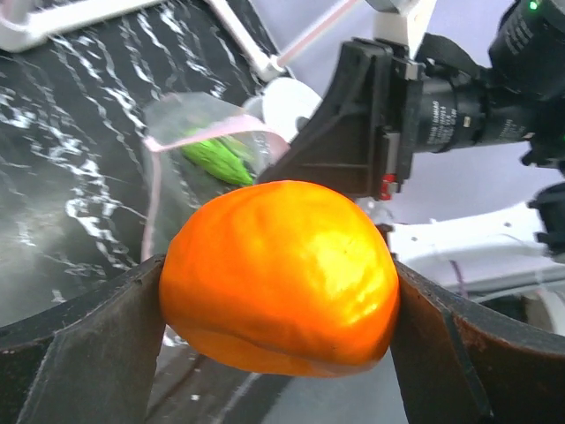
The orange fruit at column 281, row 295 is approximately 7 cm in width.
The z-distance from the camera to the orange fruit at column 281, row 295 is 10 cm.
